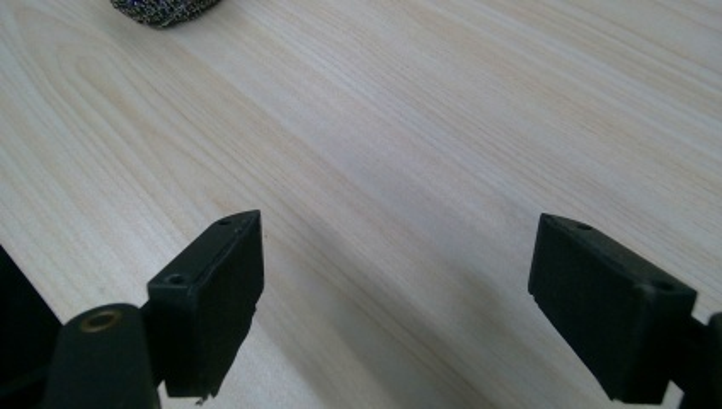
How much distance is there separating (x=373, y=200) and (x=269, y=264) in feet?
0.144

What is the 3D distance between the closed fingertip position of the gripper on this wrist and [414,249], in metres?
0.021

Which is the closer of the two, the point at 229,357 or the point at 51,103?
the point at 229,357

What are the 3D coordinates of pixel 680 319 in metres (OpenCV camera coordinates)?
(0.055, 0.019, 0.062)

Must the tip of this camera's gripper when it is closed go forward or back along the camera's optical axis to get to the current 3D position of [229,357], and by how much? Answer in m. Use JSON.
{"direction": "back", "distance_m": 0.036}

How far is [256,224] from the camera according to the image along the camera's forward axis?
0.298 ft

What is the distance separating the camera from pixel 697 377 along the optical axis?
2.40 inches

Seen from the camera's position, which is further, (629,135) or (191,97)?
(191,97)

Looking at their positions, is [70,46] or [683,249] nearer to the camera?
[683,249]

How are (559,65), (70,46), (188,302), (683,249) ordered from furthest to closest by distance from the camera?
(70,46) → (559,65) → (683,249) → (188,302)

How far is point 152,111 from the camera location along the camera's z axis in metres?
0.156

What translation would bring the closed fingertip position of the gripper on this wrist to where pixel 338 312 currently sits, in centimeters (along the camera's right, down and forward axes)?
(-1.6, 2.8, 1.3)

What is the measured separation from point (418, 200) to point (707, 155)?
10.4 cm

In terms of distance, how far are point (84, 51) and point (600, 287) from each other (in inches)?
8.58

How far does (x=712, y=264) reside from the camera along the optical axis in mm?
120

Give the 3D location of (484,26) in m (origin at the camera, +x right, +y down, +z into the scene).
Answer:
(0.053, -0.076, 0.155)

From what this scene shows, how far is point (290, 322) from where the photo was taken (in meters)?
0.125

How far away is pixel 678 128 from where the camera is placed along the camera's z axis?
0.135 metres

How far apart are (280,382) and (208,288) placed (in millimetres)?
67

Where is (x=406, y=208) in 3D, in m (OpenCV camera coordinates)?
(0.017, 0.001, 0.134)

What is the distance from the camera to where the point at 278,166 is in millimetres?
143

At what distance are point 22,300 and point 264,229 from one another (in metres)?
0.094

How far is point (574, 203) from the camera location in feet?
0.425

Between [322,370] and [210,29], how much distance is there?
0.152 metres

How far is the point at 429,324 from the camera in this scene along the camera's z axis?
121 millimetres

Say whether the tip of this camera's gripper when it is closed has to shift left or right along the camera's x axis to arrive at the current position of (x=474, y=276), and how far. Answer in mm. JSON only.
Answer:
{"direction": "right", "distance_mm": 30}

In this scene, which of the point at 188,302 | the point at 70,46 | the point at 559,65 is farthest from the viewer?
the point at 70,46
